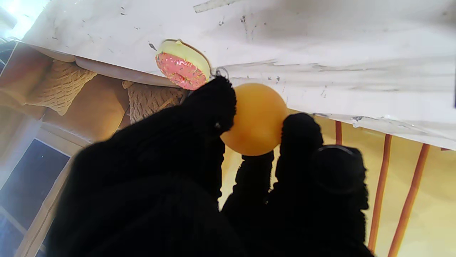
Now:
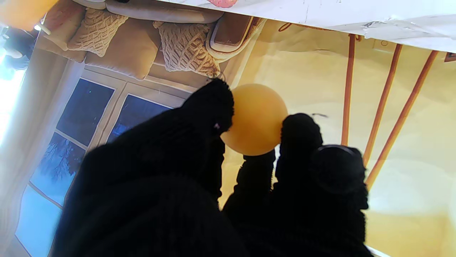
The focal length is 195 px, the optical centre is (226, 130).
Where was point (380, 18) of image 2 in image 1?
[370, 114]
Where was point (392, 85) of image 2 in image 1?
[387, 177]
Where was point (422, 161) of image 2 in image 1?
out of view
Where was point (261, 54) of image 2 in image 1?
hidden
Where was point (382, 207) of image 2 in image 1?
out of view
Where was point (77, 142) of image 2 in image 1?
[16, 223]
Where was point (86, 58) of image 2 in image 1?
[44, 116]
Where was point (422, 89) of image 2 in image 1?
[421, 183]
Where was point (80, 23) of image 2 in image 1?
[44, 76]
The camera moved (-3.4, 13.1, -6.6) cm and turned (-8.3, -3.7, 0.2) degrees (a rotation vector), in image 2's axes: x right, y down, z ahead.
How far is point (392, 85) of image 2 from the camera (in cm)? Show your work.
In image 1: (387, 177)
Lens distortion: small
Without the rotation = (387, 177) rotated by (8.3, 3.7, -0.2) degrees = (405, 149)
Shift in y = 149 − 85 = 64 px
Pixels from centre = 149 − 130 = 19 px
Depth = (focal length × move down − pixels from centre × move ahead) / shift = (195 × 13.1 − 19 × (-6.6)) / 64 = (2554.5 − (-125.4)) / 64 = 2679.9 / 64 = 41.9 cm
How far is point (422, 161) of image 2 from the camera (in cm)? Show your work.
In image 1: out of view, so can't triangulate
Estimated depth ≈ 37.4 cm
